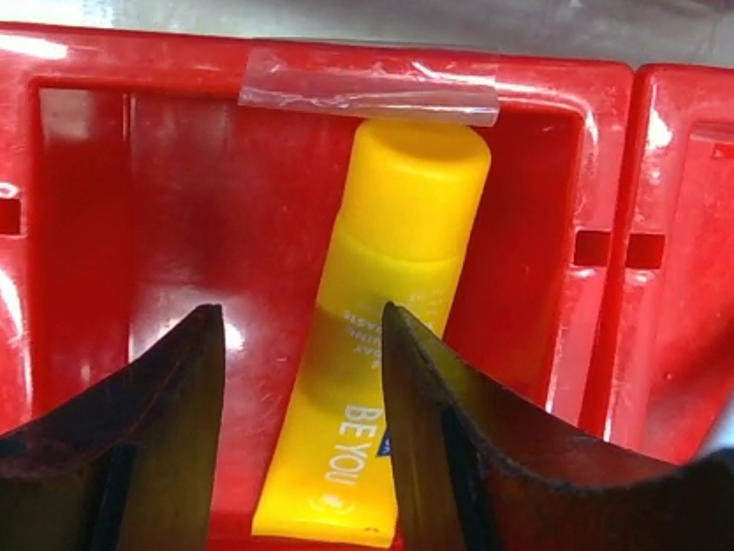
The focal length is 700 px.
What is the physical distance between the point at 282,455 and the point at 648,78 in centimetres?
13.6

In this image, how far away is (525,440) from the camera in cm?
7.9

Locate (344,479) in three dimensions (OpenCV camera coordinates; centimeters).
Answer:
(-0.7, 5.8, 19.9)

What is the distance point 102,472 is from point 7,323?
0.08 m

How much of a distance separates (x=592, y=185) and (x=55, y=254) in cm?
10.5

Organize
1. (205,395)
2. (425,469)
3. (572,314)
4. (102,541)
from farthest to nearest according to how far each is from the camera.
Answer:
(572,314) > (205,395) > (425,469) > (102,541)

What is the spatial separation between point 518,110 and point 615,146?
0.063 feet

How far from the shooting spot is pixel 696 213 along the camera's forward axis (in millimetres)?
217

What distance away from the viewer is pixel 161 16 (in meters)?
0.19

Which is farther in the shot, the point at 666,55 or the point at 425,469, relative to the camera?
the point at 666,55

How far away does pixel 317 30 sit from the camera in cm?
19.4

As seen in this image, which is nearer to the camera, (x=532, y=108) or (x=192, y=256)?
(x=532, y=108)

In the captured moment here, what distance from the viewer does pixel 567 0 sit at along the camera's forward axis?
7.86 inches

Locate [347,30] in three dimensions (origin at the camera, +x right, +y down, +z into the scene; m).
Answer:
(-0.006, -0.070, 0.195)

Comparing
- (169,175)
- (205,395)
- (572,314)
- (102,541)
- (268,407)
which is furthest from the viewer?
(268,407)

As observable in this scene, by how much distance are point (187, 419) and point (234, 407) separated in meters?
0.12

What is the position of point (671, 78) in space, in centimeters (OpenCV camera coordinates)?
(5.5, -3.6, 12.9)

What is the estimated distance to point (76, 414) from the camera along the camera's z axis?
0.277 ft

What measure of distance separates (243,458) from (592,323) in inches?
5.01

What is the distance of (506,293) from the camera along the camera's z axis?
0.521 feet

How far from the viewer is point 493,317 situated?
0.16 metres

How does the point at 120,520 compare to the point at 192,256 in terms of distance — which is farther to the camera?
the point at 192,256

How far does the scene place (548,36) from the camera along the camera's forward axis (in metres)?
0.20
